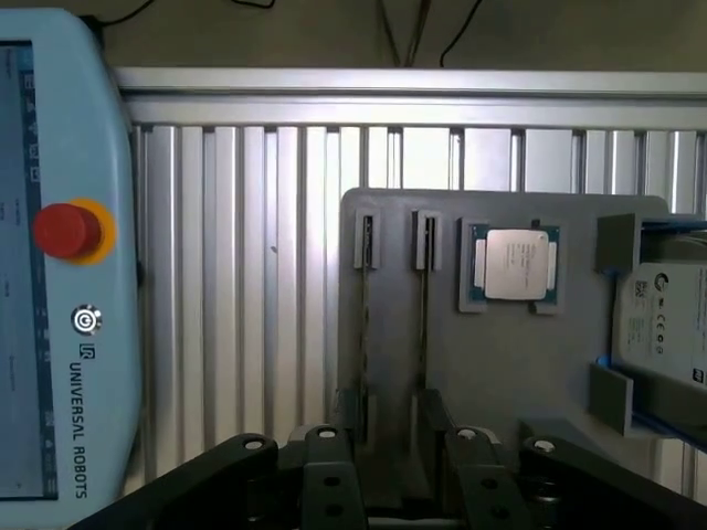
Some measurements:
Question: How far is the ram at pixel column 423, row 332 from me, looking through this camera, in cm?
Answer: Maybe 27.2 cm.

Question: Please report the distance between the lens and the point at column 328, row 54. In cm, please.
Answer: Approximately 111.5 cm.

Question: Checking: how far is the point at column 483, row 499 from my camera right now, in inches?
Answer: About 3.0 in.

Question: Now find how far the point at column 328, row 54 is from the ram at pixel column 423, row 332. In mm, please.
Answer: About 1037 mm.

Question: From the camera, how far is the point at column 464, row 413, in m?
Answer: Roughly 0.277 m from the viewpoint.

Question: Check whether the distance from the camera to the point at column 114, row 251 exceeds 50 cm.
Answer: No

